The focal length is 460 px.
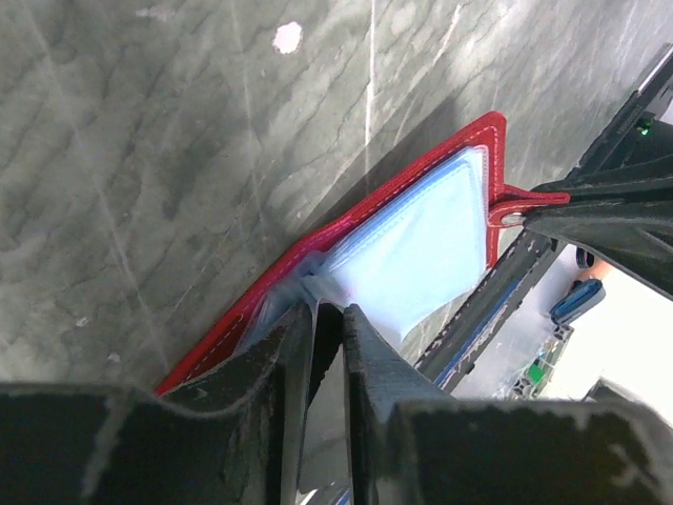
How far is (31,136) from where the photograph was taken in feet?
0.24

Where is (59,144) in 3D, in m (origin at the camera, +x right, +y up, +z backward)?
(-0.047, 0.018, -0.078)

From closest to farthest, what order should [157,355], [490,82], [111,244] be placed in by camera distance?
[111,244] < [157,355] < [490,82]

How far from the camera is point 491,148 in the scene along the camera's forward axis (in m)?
0.15

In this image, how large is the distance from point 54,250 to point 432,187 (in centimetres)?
10.1

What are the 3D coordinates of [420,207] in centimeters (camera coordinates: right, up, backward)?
(2.7, 1.4, -14.4)

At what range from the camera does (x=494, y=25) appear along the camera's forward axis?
0.15 m

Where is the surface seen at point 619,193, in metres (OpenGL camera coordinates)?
(0.101, 0.021, -0.159)

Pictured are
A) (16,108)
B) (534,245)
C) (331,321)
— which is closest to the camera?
(16,108)

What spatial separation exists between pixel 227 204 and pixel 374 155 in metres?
0.05

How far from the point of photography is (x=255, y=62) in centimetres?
9.7

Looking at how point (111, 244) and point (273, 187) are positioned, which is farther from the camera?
point (273, 187)

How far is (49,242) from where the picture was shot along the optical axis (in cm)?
8.5

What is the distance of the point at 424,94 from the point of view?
0.15 meters

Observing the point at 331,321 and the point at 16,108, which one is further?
the point at 331,321

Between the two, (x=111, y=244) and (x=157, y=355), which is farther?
(x=157, y=355)

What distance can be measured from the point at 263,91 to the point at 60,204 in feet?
0.15

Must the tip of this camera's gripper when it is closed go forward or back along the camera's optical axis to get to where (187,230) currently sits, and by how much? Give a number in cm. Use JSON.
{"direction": "back", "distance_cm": 4.3}

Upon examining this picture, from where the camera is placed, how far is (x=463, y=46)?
0.15 meters

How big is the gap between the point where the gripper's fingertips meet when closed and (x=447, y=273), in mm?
64

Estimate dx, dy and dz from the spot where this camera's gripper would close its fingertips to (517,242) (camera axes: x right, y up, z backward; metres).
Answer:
(0.129, 0.025, -0.163)

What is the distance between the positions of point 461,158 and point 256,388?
0.09m

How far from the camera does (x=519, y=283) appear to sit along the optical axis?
0.36 metres

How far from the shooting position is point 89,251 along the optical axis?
0.09 meters

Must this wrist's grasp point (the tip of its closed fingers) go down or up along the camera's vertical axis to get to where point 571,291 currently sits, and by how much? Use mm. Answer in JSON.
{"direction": "down", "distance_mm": 34}

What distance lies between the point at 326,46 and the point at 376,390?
0.08 meters

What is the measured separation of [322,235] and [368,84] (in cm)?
4.4
